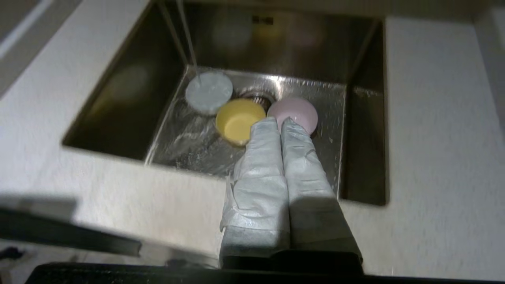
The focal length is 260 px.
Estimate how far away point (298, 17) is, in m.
0.538
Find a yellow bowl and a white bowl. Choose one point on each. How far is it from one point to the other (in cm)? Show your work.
Yellow bowl: pixel (237, 120), depth ≈ 59.3 cm
White bowl: pixel (209, 91), depth ≈ 61.1 cm
Gap in the image plane ≈ 9.8 cm
Depth gap = 61.1 - 59.3 = 1.8 cm
Straight-line distance = √(gap in the image plane² + depth gap²) = √(9.8² + 1.8²) = 10.0 cm
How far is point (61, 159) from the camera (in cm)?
33.8
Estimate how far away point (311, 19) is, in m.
0.534
